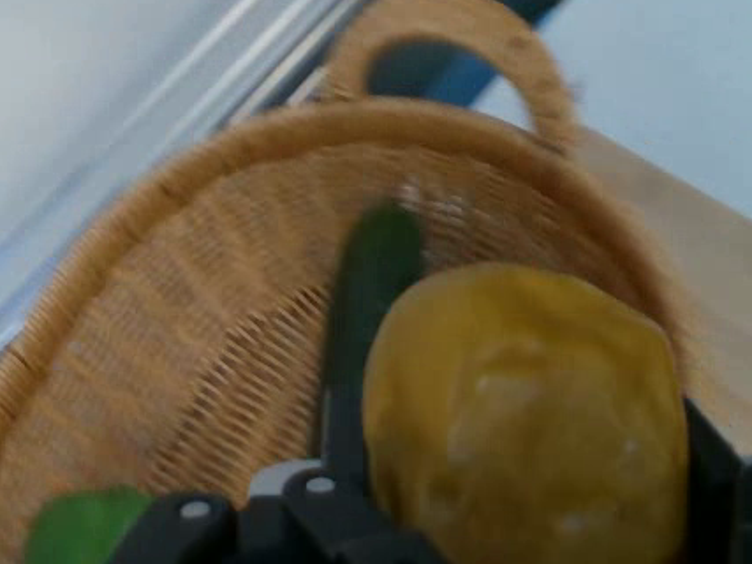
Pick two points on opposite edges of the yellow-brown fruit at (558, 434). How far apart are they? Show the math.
Physical size: about 4.6 cm
Edge pixels: (365, 434), (685, 434)
Apparent size = 685 - 365 = 320 px
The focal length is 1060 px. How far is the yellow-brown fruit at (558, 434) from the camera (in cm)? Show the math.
Depth = focal length * physical size / apparent size = 1060 * 4.6 / 320 = 15.2 cm
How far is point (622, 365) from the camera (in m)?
0.151
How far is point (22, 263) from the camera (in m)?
0.624
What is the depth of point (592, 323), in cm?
15.8
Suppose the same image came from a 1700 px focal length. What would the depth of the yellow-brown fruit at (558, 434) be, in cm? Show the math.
Depth = focal length * physical size / apparent size = 1700 * 4.6 / 320 = 24.4 cm
